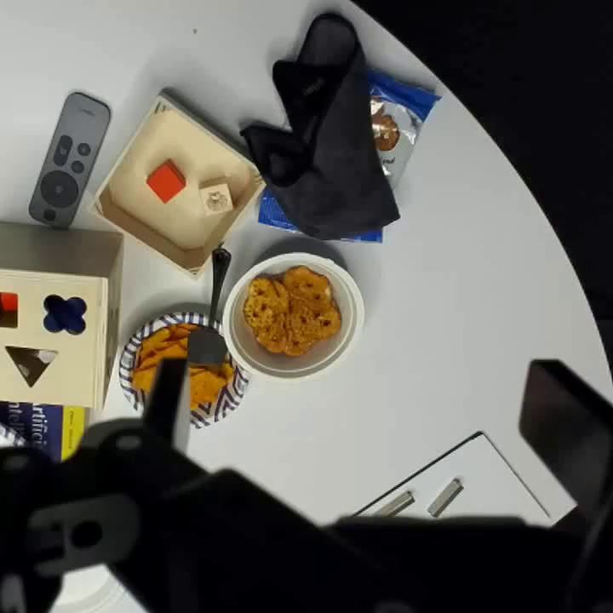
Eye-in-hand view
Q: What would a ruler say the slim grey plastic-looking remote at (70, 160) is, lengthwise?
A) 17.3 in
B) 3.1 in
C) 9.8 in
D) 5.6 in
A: D
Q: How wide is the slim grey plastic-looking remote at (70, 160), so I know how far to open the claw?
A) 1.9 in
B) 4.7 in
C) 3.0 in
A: A
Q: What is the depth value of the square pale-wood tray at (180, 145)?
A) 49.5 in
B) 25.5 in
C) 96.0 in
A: B
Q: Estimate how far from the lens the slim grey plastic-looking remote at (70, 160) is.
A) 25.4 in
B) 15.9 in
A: A
